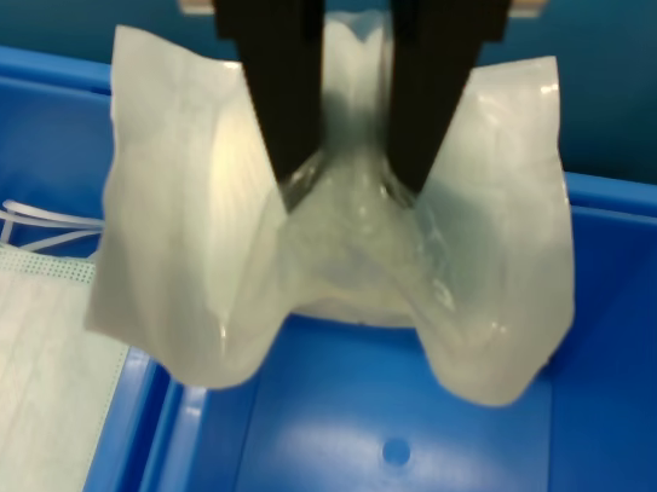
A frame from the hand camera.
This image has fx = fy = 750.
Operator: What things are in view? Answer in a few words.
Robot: Black gripper fingers, white plastic packet, blue bins, face mask
Operator: For this photo, is pixel (156, 393) or the bin located at (391, 446) closer to the camera? Reply in plain English.
Robot: Of pixel (156, 393) and the bin located at (391, 446), the one in front from the camera's view is pixel (156, 393).
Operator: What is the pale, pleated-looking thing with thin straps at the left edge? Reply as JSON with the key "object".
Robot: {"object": "face mask"}
Operator: Distance, the bin located at (391, 446) to pixel (19, 142)? Reply in plain English.
Robot: The distance separating the bin located at (391, 446) and pixel (19, 142) is roughly 197 millimeters.
Operator: For this image, determine the depth of pixel (225, 394). Reply in plain English.
Robot: The distance between the lens and pixel (225, 394) is 242 millimeters.
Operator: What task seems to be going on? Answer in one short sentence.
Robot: The gripper is moving a held item into or out of a container.
Operator: How far off is pixel (225, 394) from pixel (156, 393)? Reply in plain English.
Robot: The vector from pixel (156, 393) to pixel (225, 394) has a length of 37 millimeters.
